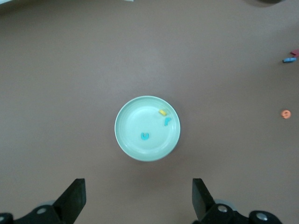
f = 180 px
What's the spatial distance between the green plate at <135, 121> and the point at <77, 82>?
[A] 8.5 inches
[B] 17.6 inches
A
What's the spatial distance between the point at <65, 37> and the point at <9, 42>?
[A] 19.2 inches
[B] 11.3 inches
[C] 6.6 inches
C
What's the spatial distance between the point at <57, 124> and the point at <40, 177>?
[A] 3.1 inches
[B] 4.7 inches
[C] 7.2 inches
C
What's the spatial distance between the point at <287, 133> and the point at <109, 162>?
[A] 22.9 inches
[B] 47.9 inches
A
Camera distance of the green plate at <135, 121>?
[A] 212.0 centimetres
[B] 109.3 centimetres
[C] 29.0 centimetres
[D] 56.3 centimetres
D
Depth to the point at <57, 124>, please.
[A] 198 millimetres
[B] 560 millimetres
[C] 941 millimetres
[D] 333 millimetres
B
